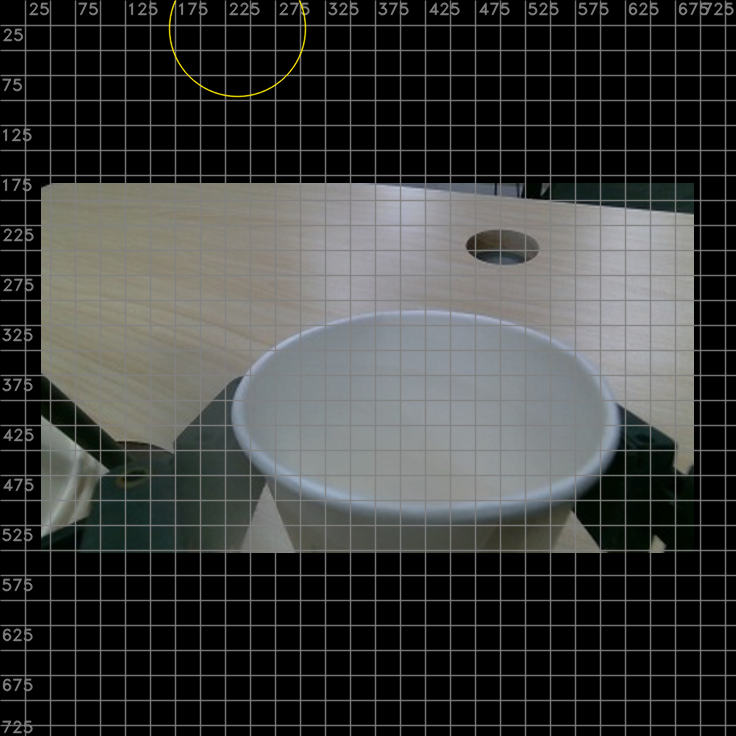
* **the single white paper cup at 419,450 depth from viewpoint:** 0.097 m.
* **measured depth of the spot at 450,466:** 0.095 m.
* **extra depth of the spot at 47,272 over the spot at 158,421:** 0.119 m.
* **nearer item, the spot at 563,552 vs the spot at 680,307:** The spot at 563,552.
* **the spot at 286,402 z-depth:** 0.088 m.
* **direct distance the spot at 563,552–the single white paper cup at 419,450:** 0.075 m.
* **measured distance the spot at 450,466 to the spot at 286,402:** 0.044 m.
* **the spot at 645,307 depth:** 0.210 m.
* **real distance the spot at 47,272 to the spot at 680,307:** 0.444 m.
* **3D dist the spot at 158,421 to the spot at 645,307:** 0.266 m.
